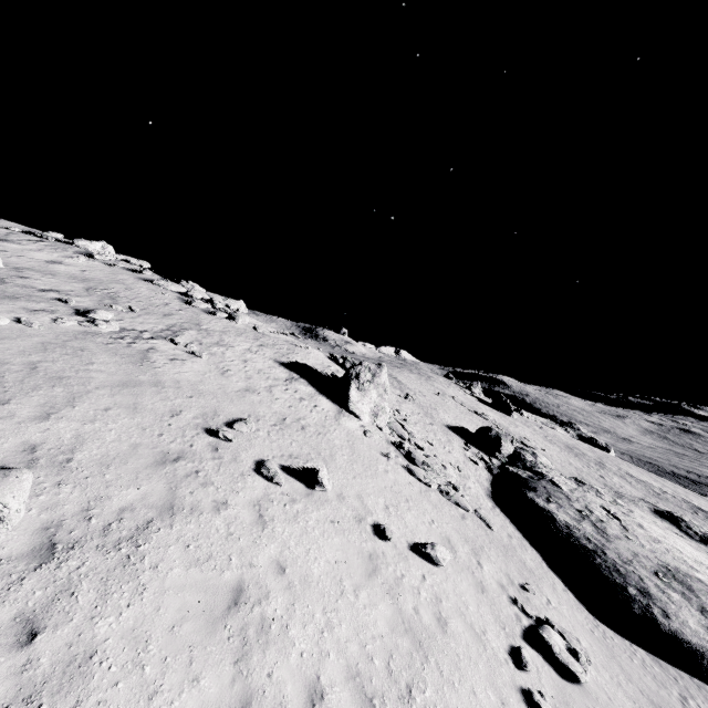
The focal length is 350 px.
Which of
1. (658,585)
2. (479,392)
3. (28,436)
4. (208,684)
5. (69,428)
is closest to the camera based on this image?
(208,684)

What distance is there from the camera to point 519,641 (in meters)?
9.41

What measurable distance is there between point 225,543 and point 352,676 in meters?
3.45

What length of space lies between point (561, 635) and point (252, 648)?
30.9 feet

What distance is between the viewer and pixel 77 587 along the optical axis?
18.1 ft

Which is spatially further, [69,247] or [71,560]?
[69,247]

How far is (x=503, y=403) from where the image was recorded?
59375 mm

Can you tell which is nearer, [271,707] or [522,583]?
[271,707]

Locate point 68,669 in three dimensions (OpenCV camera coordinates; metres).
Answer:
(-3.71, 4.10, 4.59)

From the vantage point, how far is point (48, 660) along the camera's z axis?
181 inches

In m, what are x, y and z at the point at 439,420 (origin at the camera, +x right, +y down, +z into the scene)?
(7.11, 5.55, 29.36)

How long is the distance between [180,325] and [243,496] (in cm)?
1309

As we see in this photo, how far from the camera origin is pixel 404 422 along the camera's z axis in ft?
72.5

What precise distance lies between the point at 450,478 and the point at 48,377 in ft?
54.2

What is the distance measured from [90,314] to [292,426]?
10235mm

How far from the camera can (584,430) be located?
255 ft

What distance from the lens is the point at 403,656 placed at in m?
7.12

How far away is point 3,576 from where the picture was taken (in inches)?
207

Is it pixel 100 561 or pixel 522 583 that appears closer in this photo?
pixel 100 561

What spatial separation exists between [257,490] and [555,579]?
12.8m

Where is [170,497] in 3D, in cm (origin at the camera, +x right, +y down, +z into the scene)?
(-418, 327, 808)

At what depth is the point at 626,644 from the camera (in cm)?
1211

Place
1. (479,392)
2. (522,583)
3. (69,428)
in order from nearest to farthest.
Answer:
(69,428)
(522,583)
(479,392)
